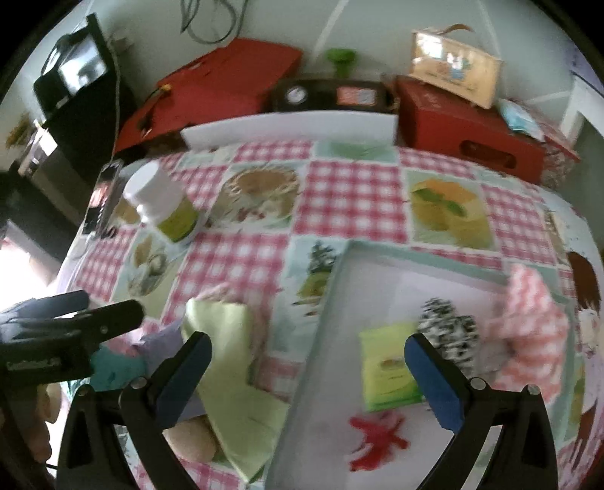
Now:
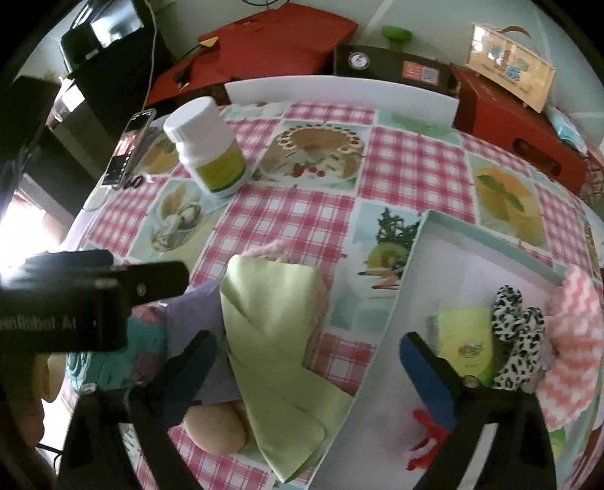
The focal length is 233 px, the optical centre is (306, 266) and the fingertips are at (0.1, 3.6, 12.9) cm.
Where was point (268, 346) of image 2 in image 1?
[220, 371]
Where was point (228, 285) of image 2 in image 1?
[188, 323]
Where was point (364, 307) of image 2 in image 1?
[299, 332]
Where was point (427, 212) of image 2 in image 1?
[348, 242]
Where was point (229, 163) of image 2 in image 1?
[181, 218]
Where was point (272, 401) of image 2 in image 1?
[230, 415]
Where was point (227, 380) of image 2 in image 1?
[194, 399]
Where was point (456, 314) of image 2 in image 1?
[379, 332]
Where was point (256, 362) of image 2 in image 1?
[213, 384]
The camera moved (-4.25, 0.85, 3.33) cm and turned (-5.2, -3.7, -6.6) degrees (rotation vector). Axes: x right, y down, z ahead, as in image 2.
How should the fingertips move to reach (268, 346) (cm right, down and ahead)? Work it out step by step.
Match in image 1: (220, 371)
Lens distortion: too large to triangulate
Estimated depth ≈ 14.5 cm
Right of the camera ≈ -2.5 cm
Down from the camera ≈ 5.3 cm
From the fingertips = (right, down, depth) - fingertips = (-2.5, 5.3, 14.5) - (0.1, 3.6, 12.9) = (-2.6, 1.7, 1.6) cm
Between the fingers? no
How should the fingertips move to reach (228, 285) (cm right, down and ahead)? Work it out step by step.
Match in image 1: (188, 323)
Lens distortion: too large to triangulate
Estimated depth ≈ 16.3 cm
Right of the camera ≈ -5.6 cm
Down from the camera ≈ 1.4 cm
From the fingertips = (right, down, depth) - fingertips = (-5.6, 1.4, 16.3) - (0.1, 3.6, 12.9) = (-5.7, -2.2, 3.4) cm
Between the fingers? no
